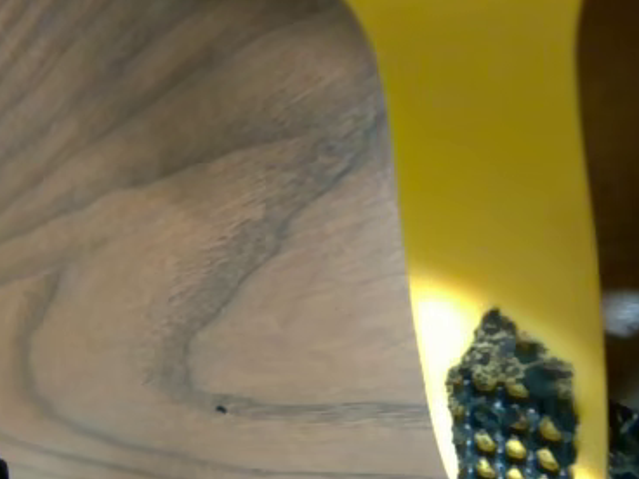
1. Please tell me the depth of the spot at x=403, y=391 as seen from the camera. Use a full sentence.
Looking through the camera, the spot at x=403, y=391 is about 11.6cm away.
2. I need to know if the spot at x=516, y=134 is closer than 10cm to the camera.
yes
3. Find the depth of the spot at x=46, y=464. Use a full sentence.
The range from the camera to the spot at x=46, y=464 is 24.9cm.
